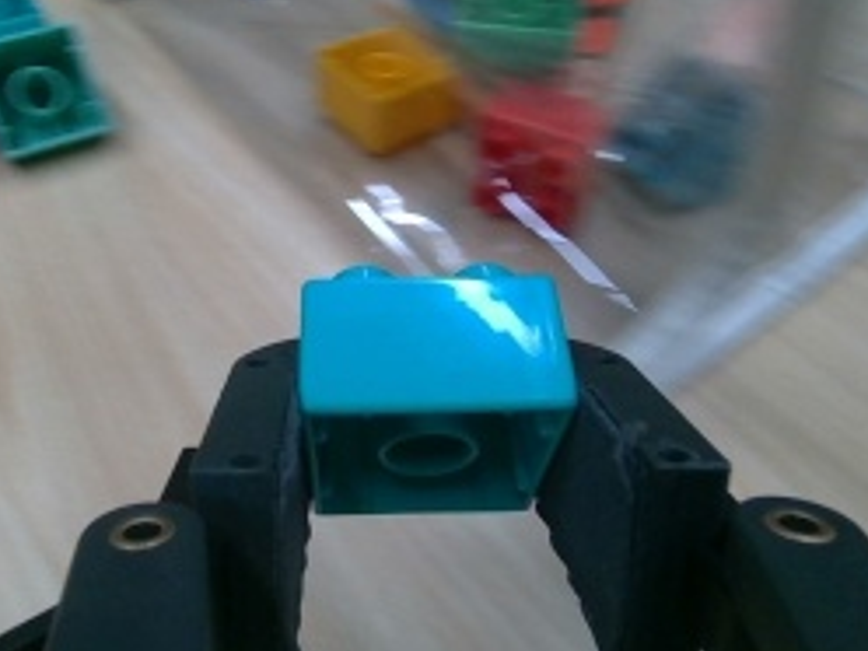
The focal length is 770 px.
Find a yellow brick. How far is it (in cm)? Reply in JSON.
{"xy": [383, 89], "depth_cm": 22.4}
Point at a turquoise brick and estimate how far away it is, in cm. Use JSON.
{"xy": [435, 386], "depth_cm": 7.7}
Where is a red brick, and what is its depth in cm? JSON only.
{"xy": [533, 145], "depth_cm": 19.5}
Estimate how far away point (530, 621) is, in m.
0.148
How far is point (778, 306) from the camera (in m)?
0.196
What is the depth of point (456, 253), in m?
0.209
